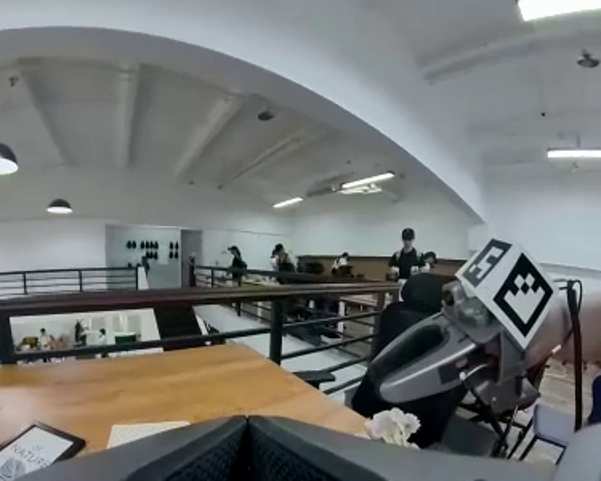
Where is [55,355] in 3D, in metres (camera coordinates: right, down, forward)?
(-0.913, 0.389, 0.542)

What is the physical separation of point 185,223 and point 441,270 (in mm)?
6213

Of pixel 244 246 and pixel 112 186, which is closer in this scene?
pixel 112 186

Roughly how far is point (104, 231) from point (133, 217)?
2.835ft

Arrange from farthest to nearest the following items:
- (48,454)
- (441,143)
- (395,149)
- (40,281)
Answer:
(40,281), (441,143), (395,149), (48,454)

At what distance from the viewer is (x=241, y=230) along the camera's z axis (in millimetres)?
6876

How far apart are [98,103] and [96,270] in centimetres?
396.9

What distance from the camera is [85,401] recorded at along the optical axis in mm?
348

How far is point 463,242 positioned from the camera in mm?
4815

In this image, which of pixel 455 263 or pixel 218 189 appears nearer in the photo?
pixel 455 263

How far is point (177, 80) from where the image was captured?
9.701 ft

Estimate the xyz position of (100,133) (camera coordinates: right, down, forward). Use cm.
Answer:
(-353.6, -223.0, 352.5)

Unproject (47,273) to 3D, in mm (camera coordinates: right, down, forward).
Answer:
(-6013, 442, 3845)

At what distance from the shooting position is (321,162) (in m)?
5.428

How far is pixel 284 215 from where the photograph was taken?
7.557 metres

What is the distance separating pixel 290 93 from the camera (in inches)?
55.43

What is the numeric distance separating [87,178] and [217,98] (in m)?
3.803

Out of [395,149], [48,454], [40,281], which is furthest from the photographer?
[40,281]

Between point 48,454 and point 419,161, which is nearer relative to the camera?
point 48,454

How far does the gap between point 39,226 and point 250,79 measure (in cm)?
633.8

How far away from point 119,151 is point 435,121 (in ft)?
18.076

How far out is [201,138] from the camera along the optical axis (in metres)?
4.244

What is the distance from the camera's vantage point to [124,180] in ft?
16.358
